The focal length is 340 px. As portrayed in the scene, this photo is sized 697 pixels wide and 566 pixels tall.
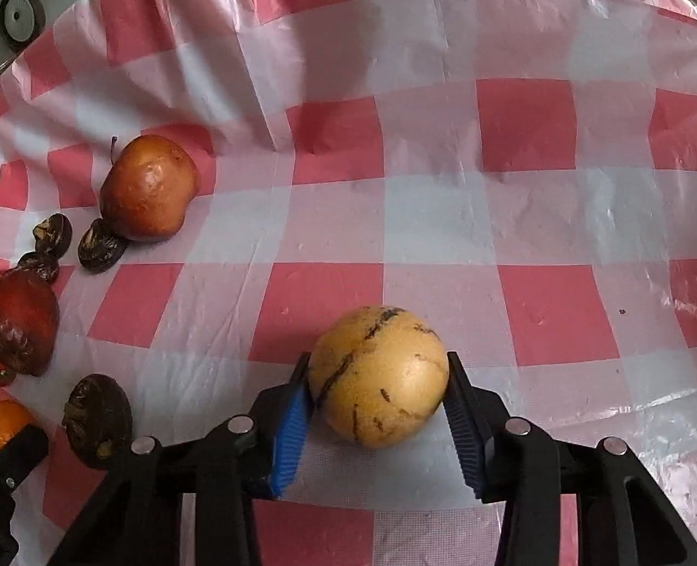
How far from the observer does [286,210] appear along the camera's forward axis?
0.624ft

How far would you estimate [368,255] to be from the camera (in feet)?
0.55

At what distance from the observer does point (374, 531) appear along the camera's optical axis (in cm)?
9.1

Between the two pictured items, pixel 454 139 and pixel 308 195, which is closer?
pixel 454 139

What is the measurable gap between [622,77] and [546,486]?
0.20 metres

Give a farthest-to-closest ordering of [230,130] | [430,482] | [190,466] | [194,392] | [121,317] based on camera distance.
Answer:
[230,130], [121,317], [194,392], [430,482], [190,466]

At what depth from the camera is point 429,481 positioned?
0.10m

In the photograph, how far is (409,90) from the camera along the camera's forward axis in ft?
0.51

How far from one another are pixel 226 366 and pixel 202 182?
0.14 meters

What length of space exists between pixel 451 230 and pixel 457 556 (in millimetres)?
150

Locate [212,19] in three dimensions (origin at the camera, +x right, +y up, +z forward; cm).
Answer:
(-7.3, 13.1, 12.1)

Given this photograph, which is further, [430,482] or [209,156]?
[209,156]

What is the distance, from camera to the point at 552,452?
0.194ft

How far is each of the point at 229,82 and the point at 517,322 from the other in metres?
0.20

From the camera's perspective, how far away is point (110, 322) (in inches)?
6.21

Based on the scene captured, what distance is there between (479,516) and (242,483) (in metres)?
0.08

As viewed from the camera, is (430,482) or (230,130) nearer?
(430,482)

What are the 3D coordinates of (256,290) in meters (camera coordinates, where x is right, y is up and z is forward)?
(-0.045, -0.004, 0.161)

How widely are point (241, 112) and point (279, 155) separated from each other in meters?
0.04

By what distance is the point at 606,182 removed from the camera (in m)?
0.14

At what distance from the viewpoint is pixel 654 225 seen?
0.432 ft

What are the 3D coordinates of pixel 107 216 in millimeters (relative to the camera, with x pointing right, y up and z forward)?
(-147, 39, 162)

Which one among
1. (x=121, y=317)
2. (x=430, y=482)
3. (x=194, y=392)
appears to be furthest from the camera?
(x=121, y=317)
